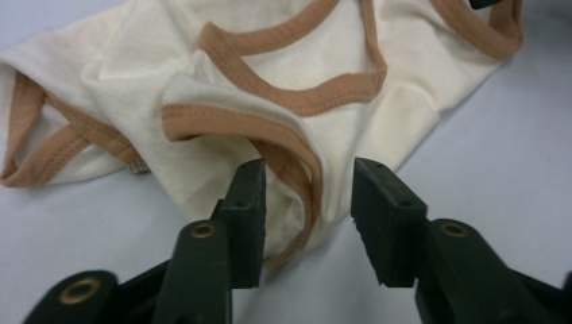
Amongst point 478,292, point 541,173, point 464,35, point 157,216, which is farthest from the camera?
point 464,35

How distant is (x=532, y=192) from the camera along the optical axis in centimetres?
14.6

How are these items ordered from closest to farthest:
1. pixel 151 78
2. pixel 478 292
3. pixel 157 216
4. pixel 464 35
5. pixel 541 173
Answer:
pixel 478 292, pixel 151 78, pixel 157 216, pixel 541 173, pixel 464 35

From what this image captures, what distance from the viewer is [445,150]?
0.15m

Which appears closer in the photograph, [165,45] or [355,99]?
[165,45]

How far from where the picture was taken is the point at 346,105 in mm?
141

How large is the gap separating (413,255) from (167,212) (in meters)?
0.10

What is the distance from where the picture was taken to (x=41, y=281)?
0.369 ft

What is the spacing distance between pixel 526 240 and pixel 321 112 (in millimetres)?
113

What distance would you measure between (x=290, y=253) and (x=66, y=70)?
0.405 ft

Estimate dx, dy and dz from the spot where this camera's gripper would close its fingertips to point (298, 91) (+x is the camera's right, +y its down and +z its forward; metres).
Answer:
(-0.003, -0.041, 0.023)

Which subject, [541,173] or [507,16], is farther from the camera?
[507,16]

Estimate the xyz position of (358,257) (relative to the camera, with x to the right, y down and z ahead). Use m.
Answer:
(0.031, 0.041, 0.126)

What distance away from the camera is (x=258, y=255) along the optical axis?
0.244ft

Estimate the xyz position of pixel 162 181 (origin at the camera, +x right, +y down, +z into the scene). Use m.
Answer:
(-0.040, 0.006, 0.094)

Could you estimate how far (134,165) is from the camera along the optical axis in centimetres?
12.8

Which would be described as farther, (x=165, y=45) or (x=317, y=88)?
(x=317, y=88)

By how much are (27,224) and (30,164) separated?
1.00 inches

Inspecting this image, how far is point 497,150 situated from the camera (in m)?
0.15

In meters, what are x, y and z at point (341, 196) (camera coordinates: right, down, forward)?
(0.022, 0.013, 0.113)

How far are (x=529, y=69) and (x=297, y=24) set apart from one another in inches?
5.81

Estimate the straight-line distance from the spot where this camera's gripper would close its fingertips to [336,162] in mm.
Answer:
13

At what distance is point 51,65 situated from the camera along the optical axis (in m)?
0.13

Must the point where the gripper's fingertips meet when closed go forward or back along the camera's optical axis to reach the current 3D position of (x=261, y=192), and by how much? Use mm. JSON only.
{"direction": "back", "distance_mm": 32}

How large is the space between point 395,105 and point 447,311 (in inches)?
4.83

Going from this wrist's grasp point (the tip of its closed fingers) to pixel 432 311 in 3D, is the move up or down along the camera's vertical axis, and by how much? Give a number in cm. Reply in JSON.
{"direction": "down", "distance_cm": 2.3}

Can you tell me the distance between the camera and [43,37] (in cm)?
13.5
